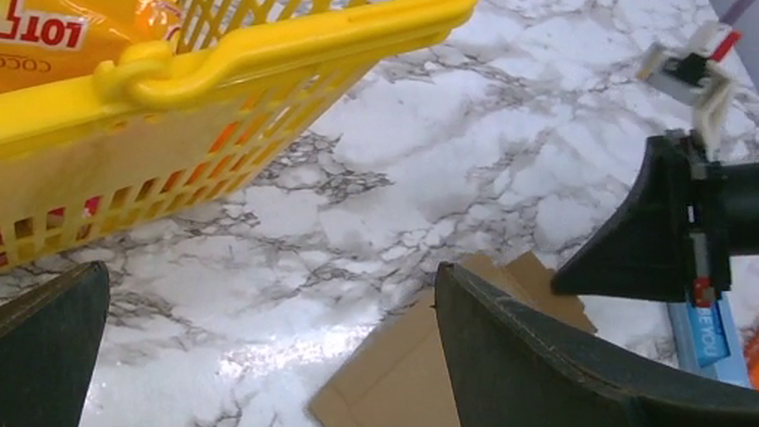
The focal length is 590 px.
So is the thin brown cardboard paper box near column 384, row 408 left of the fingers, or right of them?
right
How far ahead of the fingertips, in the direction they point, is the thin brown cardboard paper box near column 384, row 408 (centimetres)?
6.9
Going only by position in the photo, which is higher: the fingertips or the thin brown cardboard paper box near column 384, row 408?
the fingertips
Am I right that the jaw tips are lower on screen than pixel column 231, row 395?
no
